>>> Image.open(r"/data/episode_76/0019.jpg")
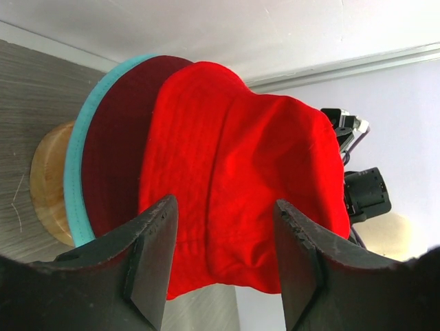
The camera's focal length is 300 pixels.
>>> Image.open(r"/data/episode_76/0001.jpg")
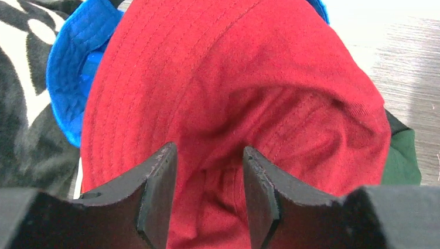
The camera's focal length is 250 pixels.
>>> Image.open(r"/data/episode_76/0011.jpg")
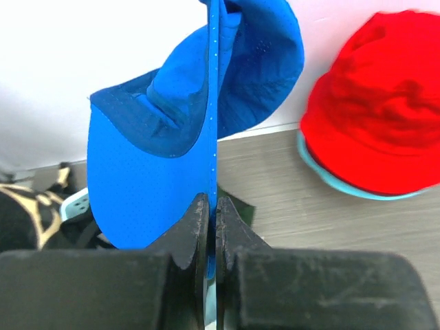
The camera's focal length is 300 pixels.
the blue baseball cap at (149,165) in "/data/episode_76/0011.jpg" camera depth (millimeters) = 214
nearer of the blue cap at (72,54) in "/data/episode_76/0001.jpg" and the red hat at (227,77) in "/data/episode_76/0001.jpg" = red hat
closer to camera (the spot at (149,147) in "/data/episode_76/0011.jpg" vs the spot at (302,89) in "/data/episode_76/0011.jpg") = spot at (149,147) in "/data/episode_76/0011.jpg"
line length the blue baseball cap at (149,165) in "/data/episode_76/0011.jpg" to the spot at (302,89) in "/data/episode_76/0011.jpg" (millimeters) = 414
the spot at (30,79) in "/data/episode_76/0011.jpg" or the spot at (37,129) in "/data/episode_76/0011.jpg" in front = spot at (30,79) in "/data/episode_76/0011.jpg"
